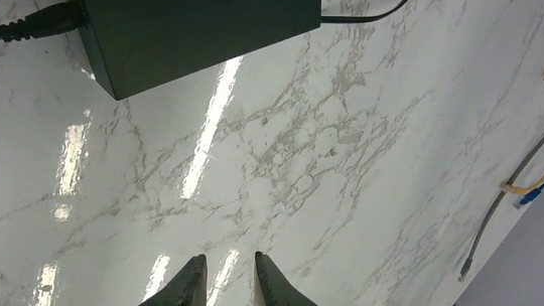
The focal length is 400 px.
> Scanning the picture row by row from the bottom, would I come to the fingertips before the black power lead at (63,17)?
yes
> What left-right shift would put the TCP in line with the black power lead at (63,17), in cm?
left 5.4 centimeters
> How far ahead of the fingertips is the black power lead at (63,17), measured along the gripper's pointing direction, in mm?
50 millimeters
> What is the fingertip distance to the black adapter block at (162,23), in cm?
8.8 centimeters
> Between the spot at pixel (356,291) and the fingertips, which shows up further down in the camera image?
the spot at pixel (356,291)
